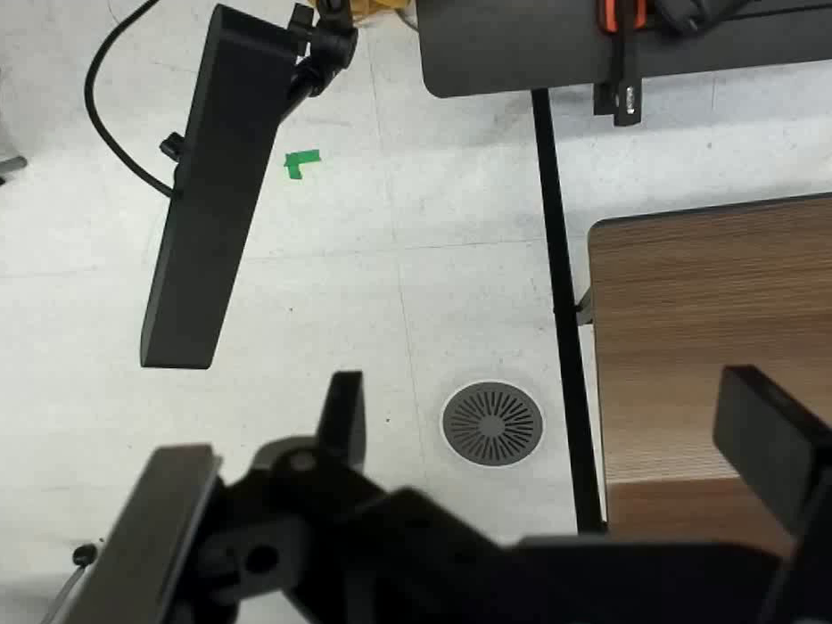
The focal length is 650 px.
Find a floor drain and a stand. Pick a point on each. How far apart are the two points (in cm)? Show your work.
Floor drain: at (491, 422), depth ~ 163.2 cm
Stand: at (218, 188), depth ~ 28.9 cm
Difference across the image ~ 38.5 cm
Depth difference = 163.2 - 28.9 = 134.3 cm
Distance = sqrt(difference across the image**2 + depth difference**2) = sqrt(38.5**2 + 134.3**2) = 139.7 cm
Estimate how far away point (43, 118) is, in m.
1.394
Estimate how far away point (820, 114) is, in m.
1.228
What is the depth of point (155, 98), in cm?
129.3
